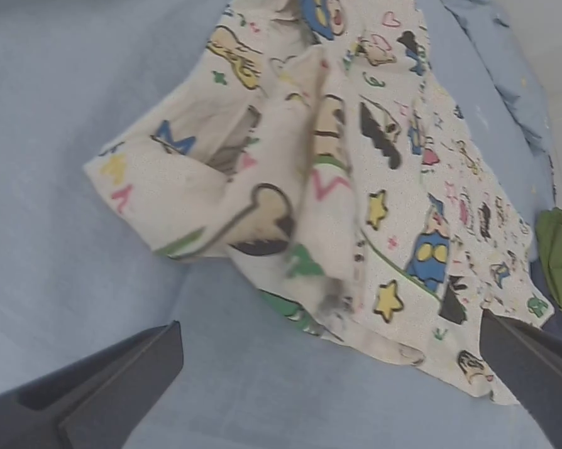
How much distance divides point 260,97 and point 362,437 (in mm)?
203

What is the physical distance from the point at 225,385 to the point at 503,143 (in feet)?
2.112

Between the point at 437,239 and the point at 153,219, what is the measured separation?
0.555 ft

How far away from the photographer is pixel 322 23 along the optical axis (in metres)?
0.182

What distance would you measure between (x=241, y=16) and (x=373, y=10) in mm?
160

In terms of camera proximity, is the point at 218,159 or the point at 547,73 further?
the point at 547,73

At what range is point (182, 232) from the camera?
11.0cm

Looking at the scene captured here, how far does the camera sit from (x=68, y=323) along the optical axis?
107 millimetres

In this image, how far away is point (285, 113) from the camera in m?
0.126

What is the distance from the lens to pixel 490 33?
21.33 inches

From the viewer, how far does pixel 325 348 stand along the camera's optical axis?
177 mm

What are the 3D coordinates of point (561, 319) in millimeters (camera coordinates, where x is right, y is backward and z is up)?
(557, -519, -222)

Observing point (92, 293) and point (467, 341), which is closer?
point (92, 293)

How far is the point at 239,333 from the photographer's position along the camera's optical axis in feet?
0.486

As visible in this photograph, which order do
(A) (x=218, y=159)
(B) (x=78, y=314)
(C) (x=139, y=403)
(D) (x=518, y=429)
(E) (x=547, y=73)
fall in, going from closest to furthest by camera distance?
(C) (x=139, y=403) < (B) (x=78, y=314) < (A) (x=218, y=159) < (D) (x=518, y=429) < (E) (x=547, y=73)

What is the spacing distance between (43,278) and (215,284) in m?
0.069

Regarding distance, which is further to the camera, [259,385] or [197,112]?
[259,385]

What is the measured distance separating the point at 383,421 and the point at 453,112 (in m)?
0.325

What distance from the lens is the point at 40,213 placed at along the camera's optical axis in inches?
4.16

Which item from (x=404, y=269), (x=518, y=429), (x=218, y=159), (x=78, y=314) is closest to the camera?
(x=78, y=314)

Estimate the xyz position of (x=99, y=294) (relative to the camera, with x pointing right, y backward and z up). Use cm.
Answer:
(-6.7, -11.6, -2.7)

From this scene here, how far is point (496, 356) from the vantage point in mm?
83

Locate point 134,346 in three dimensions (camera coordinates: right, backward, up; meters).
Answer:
(-0.038, -0.082, -0.032)
